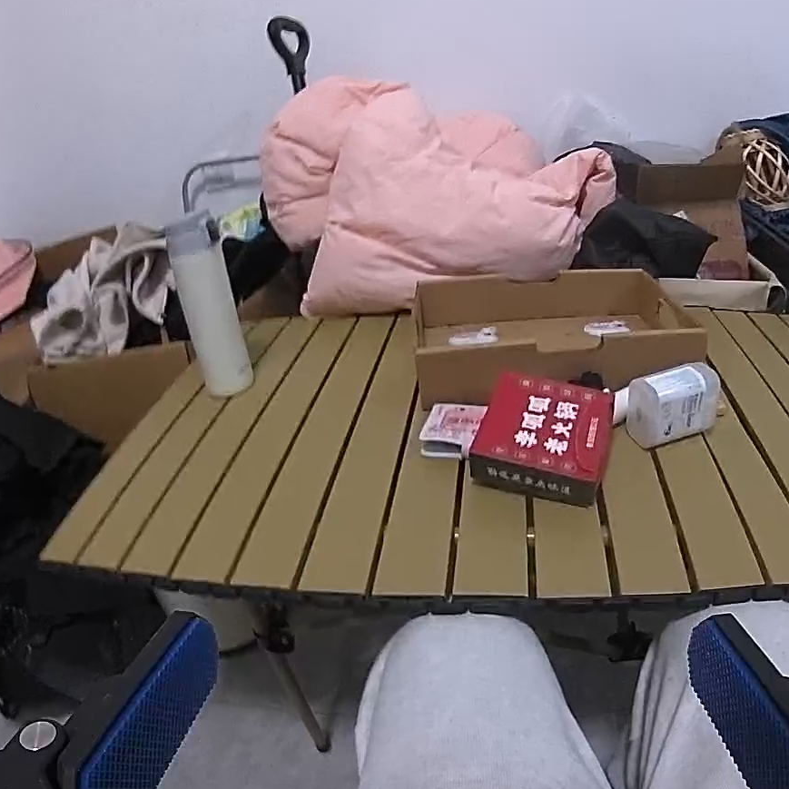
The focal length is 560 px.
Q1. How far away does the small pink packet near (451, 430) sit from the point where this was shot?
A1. 51.8 centimeters from the camera.

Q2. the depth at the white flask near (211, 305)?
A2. Close to 58.4 centimeters.

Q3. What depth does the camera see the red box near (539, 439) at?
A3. Its depth is about 45.7 centimeters.

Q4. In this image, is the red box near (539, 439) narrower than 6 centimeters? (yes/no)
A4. no

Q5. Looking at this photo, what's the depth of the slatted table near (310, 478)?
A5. Roughly 50.7 centimeters.

